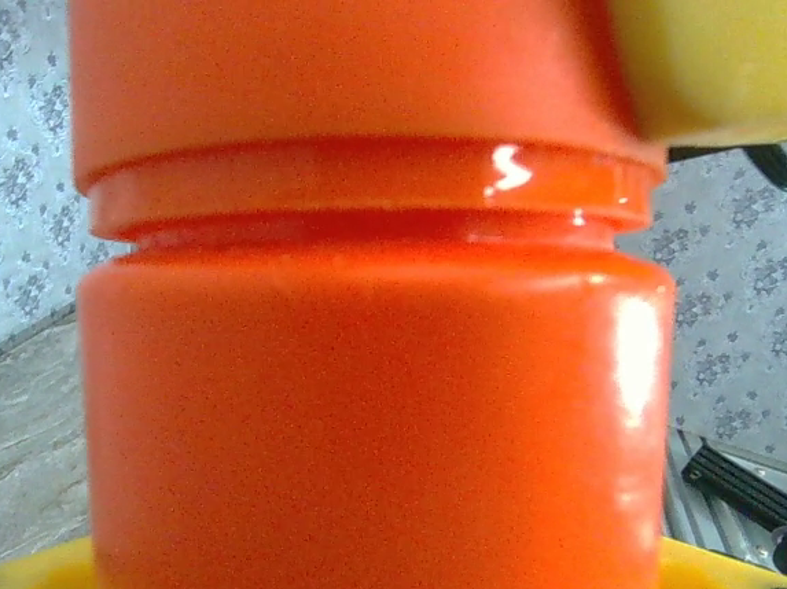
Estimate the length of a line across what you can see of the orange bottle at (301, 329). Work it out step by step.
True span ≈ 5.6 cm
Edge pixels: (83, 329), (668, 329)
Span in the image = 668 - 83 = 585 px
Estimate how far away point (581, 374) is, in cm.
4.5
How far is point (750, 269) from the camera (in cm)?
59.3
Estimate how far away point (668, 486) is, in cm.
61.0
